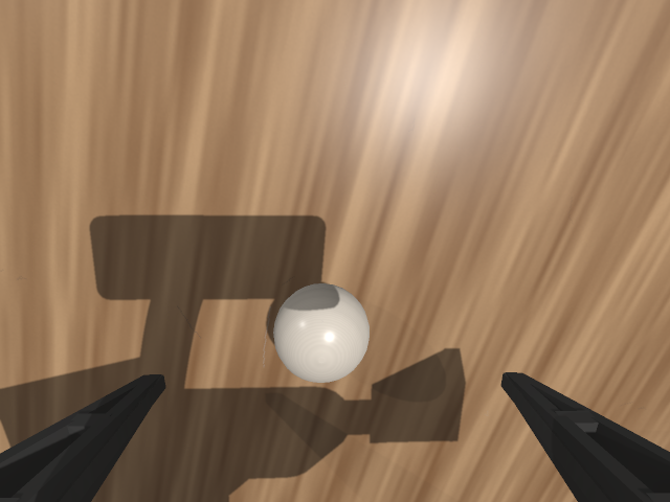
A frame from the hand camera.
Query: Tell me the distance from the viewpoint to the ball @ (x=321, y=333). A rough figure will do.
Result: about 7 centimetres
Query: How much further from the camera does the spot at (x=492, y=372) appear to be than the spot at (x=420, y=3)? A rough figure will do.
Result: about 3 centimetres
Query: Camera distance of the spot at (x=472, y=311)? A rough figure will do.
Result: about 10 centimetres
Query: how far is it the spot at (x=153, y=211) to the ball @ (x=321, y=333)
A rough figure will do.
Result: about 6 centimetres
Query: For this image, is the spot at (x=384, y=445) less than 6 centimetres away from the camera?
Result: no
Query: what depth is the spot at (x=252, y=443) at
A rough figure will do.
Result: about 11 centimetres
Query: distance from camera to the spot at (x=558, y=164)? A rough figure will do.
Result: about 9 centimetres
